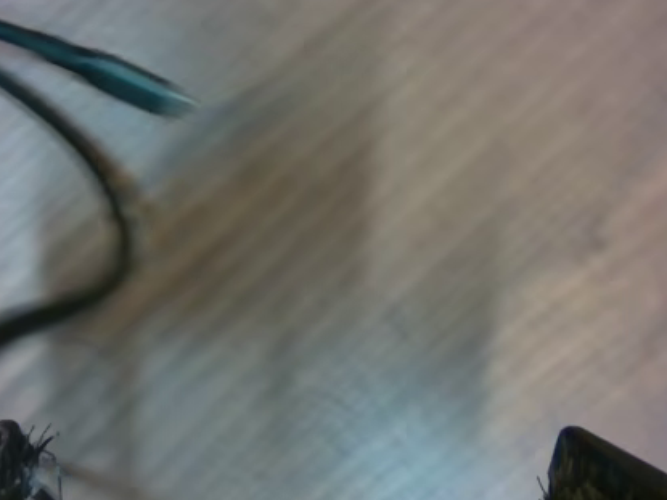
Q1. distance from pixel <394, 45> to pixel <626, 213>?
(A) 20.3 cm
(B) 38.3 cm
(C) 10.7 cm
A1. C

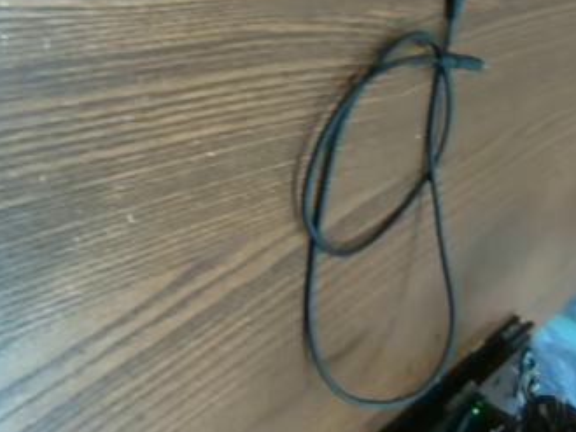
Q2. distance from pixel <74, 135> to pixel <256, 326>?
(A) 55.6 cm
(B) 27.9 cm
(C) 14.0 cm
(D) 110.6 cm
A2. C

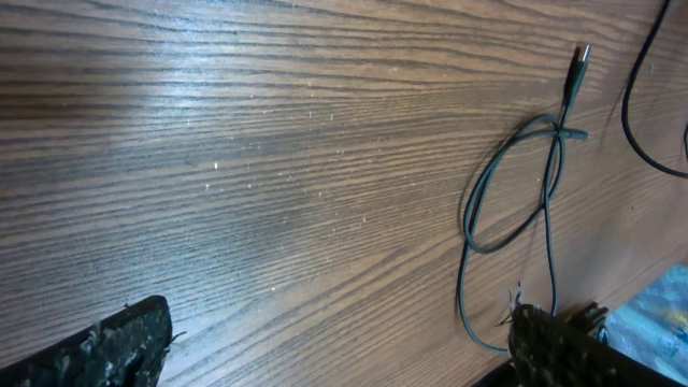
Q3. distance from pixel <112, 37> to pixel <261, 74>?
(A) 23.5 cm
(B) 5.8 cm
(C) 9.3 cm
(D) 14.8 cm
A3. B

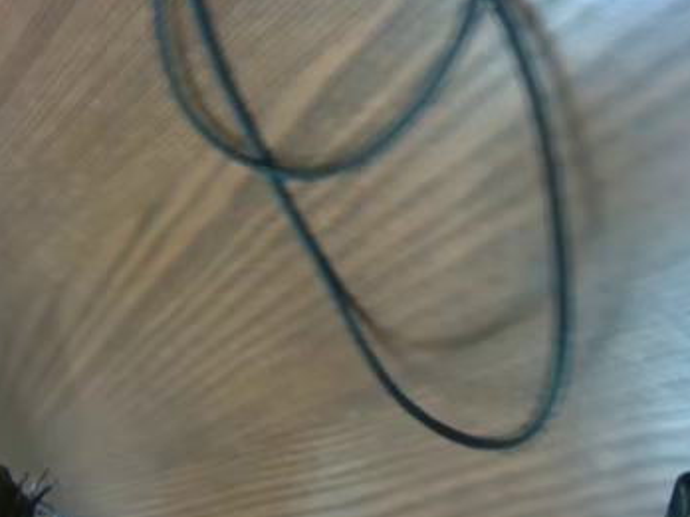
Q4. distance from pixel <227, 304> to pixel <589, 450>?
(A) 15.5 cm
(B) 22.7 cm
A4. A

